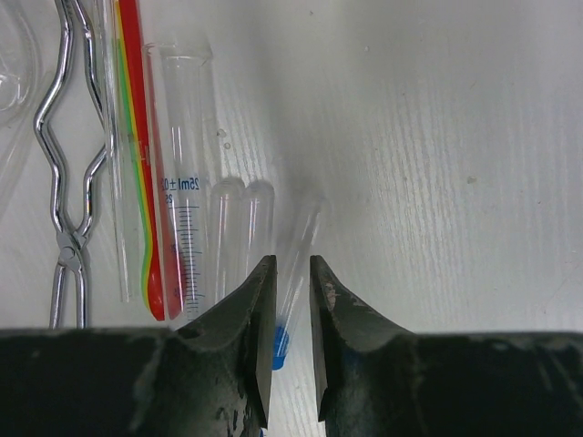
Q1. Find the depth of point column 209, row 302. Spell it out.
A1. Seventeen centimetres

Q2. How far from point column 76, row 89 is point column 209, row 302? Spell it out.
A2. Eleven centimetres

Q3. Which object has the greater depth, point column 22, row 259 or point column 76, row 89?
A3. Point column 22, row 259

